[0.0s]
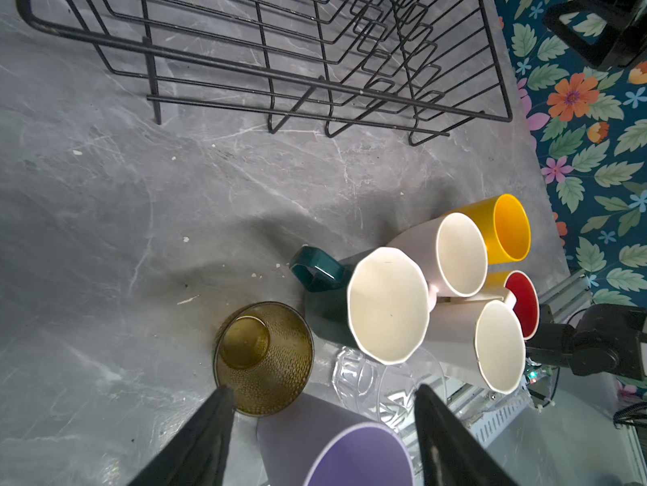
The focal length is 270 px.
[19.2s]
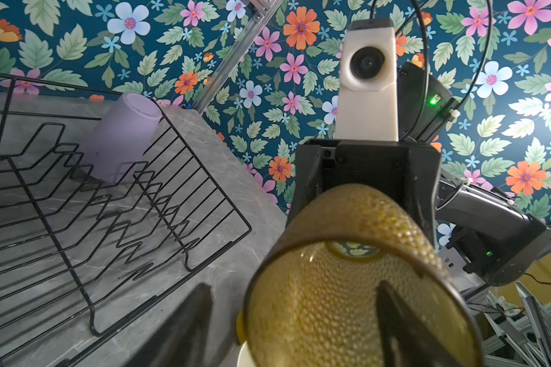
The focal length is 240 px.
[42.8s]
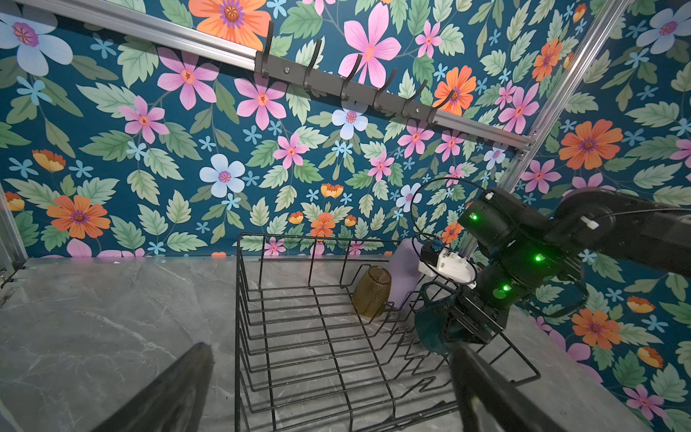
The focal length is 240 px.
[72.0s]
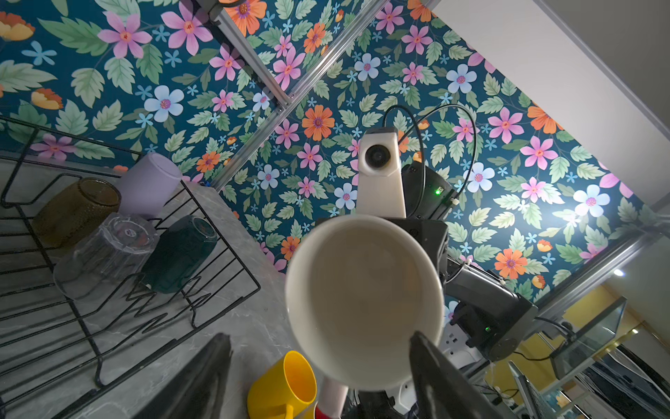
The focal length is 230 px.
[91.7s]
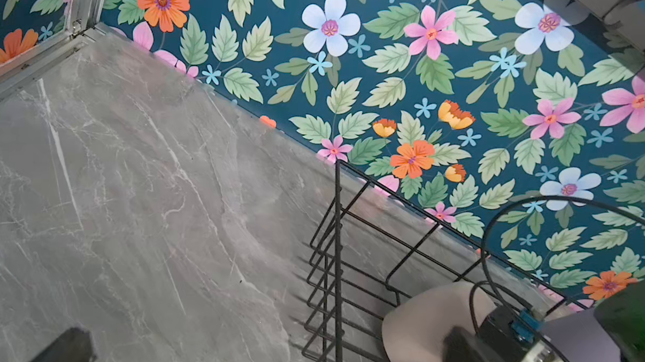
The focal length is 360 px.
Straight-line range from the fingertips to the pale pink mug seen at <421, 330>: 33.9 centimeters.
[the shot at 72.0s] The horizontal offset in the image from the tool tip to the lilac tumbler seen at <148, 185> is 27.6 centimeters left.
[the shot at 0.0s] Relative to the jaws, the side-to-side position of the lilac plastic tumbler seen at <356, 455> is 2.7 centimeters right.
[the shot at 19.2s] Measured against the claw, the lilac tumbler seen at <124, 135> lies left.
